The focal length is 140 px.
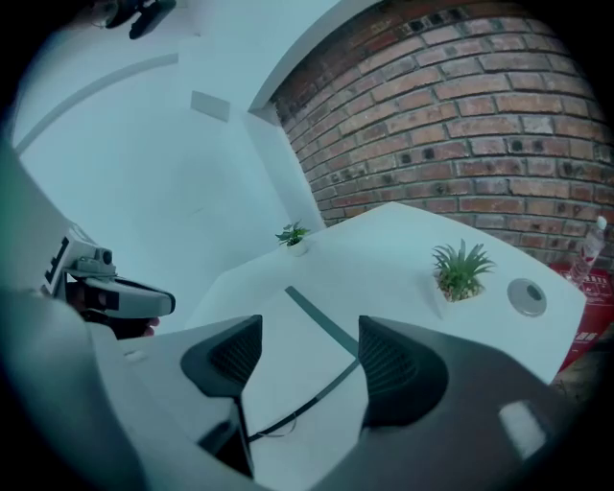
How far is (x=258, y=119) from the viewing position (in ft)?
1.940

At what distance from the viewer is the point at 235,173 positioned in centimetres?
68.8

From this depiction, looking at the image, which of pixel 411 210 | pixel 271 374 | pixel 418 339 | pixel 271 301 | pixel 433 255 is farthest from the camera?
pixel 411 210

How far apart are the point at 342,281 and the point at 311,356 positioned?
0.143 metres

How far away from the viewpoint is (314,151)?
63.3 cm

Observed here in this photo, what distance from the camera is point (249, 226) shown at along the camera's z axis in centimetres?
75.9

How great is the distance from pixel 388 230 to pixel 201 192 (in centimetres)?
80.5

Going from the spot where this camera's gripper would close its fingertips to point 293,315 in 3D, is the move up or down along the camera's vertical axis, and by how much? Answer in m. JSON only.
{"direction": "down", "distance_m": 0.071}

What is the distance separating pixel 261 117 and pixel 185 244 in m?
0.747

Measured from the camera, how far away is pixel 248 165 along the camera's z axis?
0.698 meters

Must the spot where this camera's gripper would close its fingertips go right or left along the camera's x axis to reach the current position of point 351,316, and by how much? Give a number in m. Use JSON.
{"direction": "right", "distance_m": 0.072}

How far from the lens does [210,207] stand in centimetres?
63.1

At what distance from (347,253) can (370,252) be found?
0.056 meters

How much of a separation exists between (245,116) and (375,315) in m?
0.924

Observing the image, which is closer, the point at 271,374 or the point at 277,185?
the point at 271,374

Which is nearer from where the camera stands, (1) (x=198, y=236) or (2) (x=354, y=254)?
(2) (x=354, y=254)

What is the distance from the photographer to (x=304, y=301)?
258mm

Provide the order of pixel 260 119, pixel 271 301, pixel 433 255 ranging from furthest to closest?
1. pixel 260 119
2. pixel 271 301
3. pixel 433 255

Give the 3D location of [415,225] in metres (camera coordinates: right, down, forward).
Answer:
(0.276, -0.048, 0.314)

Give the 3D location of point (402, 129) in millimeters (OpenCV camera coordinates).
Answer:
(311, -375, 346)

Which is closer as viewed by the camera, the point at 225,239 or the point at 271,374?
the point at 271,374

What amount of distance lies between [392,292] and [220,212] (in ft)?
2.539

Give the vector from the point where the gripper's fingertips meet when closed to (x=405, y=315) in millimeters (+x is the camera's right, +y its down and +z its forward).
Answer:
(136, 40, 50)

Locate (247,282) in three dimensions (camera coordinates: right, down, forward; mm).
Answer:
(-182, 116, 422)

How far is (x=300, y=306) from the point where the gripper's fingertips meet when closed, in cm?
15.7

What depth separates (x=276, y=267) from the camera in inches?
17.01

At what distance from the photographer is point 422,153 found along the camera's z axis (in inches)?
13.65
